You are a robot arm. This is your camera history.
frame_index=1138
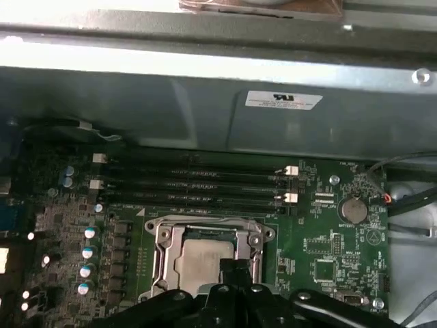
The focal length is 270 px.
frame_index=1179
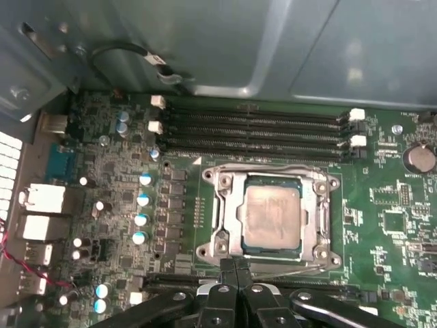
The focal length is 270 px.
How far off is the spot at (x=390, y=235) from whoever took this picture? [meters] 0.196 metres
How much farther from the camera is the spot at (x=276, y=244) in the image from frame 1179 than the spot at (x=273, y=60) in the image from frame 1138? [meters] 0.110 metres
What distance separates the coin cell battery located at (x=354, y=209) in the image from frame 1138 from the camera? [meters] 0.212 metres
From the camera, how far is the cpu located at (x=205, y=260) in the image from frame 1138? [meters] 0.204 metres
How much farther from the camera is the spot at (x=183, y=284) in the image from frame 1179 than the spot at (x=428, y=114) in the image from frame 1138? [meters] 0.064 metres
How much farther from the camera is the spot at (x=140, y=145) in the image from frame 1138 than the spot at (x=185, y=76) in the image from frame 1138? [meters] 0.149 metres
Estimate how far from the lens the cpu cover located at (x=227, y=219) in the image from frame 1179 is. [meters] 0.191 metres
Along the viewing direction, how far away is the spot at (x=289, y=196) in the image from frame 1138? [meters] 0.201 metres
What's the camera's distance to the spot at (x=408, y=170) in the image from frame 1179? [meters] 0.206 metres
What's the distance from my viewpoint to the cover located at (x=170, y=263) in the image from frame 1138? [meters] 0.205 metres
